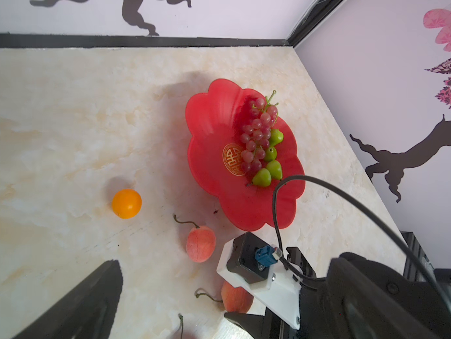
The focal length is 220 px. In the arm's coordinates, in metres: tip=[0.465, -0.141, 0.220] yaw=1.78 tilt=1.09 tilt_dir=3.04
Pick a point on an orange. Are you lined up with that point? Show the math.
Orange: pixel (127, 199)
Spot straight below the gripper: (126, 283)
Offset right in the picture ≈ -0.022 m
Offset up in the picture ≈ 0.076 m
Picture right, in the arm's axes = (cos(yaw), sin(yaw)) = (cos(1.78), sin(1.78)) = (-0.208, 0.978)
Picture up, in the arm's axes = (-sin(yaw), cos(yaw)) = (-0.978, -0.208)
Move = offset right * picture right + offset up * picture up = -0.022 * (-0.208, 0.978) + 0.076 * (-0.978, -0.208) = (-0.070, -0.037) m
New position = tip + move = (0.465, -0.141) + (-0.070, -0.037) = (0.395, -0.178) m
Length of the move = sqrt((-0.070)^2 + (-0.037)^2) = 0.079 m
Lined up (within 0.02 m)? 0.079 >= 0.02, so no
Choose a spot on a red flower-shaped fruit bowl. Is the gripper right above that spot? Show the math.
Red flower-shaped fruit bowl: pixel (216, 112)
Spot straight below the gripper: (126, 283)
Offset right in the picture ≈ 0.099 m
Offset up in the picture ≈ 0.252 m
Picture right, in the arm's axes = (cos(yaw), sin(yaw)) = (cos(1.78), sin(1.78)) = (-0.208, 0.978)
Picture up, in the arm's axes = (-sin(yaw), cos(yaw)) = (-0.978, -0.208)
Move = offset right * picture right + offset up * picture up = 0.099 * (-0.208, 0.978) + 0.252 * (-0.978, -0.208) = (-0.267, 0.044) m
New position = tip + move = (0.465, -0.141) + (-0.267, 0.044) = (0.198, -0.097) m
Length of the move = sqrt((-0.267)^2 + 0.044^2) = 0.271 m
Lined up (within 0.02 m)? 0.271 >= 0.02, so no
